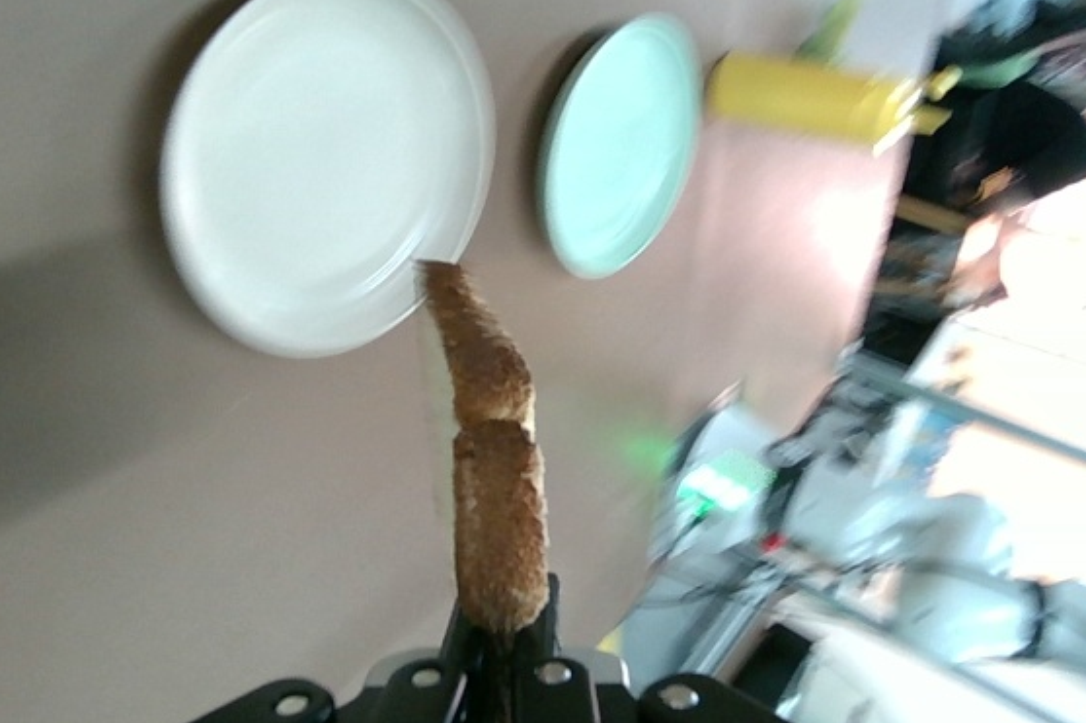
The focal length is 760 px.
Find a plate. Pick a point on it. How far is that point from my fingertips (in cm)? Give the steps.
Where the fingertips would meet: pixel (510, 617), depth ≈ 16.4 cm
Plate: pixel (332, 127), depth ≈ 40.0 cm
Ahead = object depth − fingertip depth = 40.0 − 16.4 = 23.6 cm
Right of the fingertips ≈ -10.9 cm
Down from the fingertips ≈ -17.1 cm
Distance = √(ahead² + right² + down²) = √(23.6² + (-10.9)² + (-17.1)²) = 31.1 cm
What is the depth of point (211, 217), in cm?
35.7
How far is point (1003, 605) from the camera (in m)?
0.834
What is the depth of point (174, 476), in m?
0.403
